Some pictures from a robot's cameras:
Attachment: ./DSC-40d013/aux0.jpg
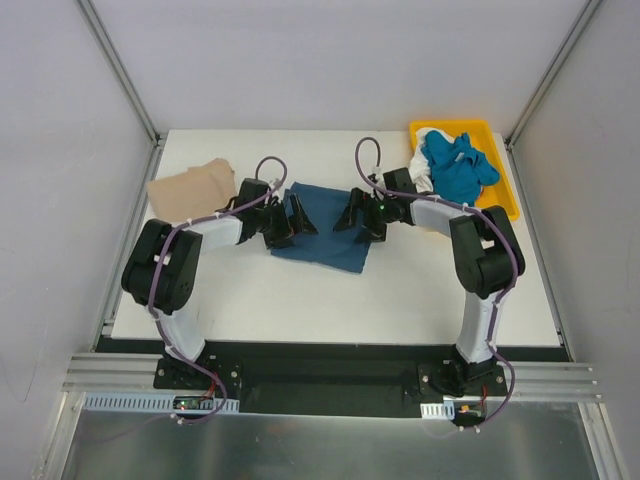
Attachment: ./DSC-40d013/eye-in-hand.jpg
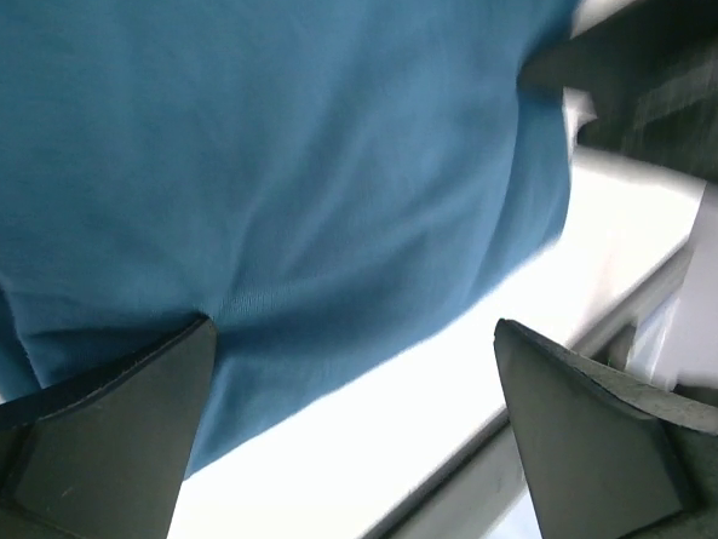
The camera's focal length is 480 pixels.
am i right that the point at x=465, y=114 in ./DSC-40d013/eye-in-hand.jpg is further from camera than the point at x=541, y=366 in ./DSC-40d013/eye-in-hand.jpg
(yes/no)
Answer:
Yes.
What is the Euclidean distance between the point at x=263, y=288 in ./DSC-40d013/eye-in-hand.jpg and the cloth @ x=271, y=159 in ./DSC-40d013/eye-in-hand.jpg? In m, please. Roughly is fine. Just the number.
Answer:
0.04
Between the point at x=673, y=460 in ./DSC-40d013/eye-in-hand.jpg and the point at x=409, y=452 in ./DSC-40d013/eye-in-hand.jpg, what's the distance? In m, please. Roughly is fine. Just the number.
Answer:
0.24
